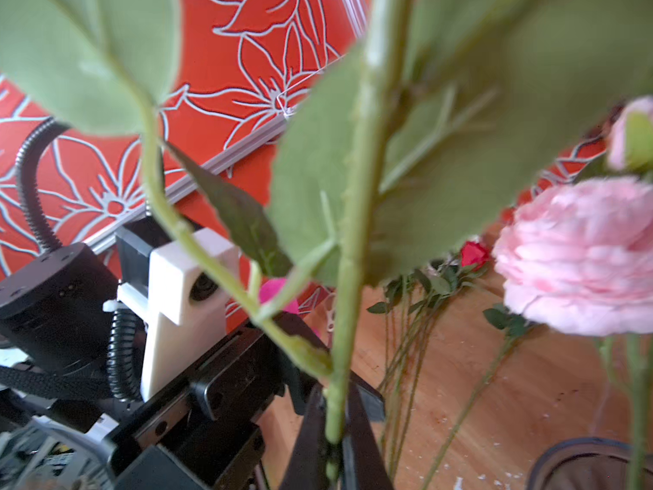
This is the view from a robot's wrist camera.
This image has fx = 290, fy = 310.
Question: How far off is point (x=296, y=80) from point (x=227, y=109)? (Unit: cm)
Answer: 18.0 cm

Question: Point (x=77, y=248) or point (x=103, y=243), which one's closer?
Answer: Point (x=77, y=248)

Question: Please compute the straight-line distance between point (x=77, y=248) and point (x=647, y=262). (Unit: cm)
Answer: 27.9 cm

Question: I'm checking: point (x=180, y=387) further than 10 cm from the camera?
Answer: Yes

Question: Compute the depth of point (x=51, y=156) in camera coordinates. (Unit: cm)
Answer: 51.5 cm

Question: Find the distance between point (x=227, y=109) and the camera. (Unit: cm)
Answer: 62.7 cm

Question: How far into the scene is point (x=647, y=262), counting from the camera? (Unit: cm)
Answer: 10.1 cm

